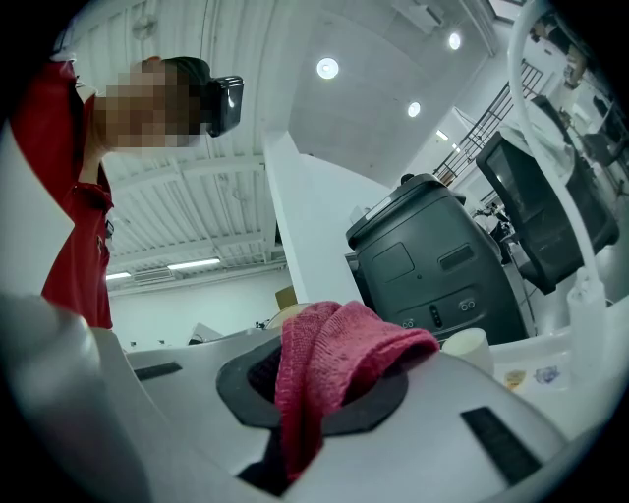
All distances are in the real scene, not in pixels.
From the point at (296, 259), how far is the point at (230, 164)?
Answer:
About 1.695 meters apart.
camera to the point at (271, 136) distance pls
Answer:
It's roughly 1.089 meters from the lens.
So is the point at (296, 259) further from the camera than 1 meter, would you say? Reply YES or NO.
Answer:
NO
0.8 meters — is the point at (230, 164) closer than that to the camera? Reply YES or NO.
Answer:
NO
In terms of distance from the camera, by what margin does the point at (272, 302) exceed the point at (288, 135)?
Answer:
Looks like 2.341 meters.
How long would a straight line from the point at (272, 302) to the point at (250, 277) be?
Answer:
Roughly 0.880 meters.
